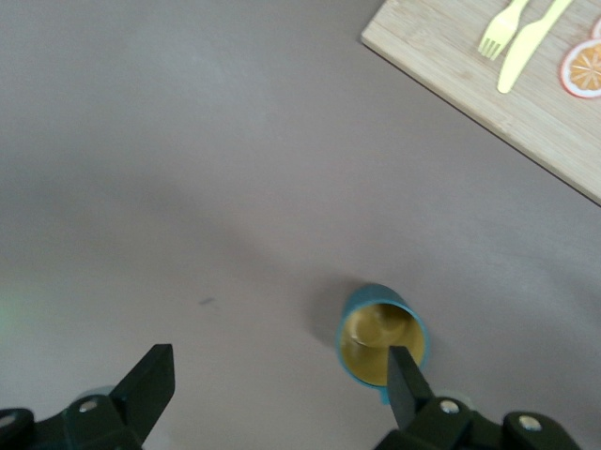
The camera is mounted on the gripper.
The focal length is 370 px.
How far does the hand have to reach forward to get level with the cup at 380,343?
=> 25 cm
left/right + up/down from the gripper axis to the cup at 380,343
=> 10 cm right, 9 cm down
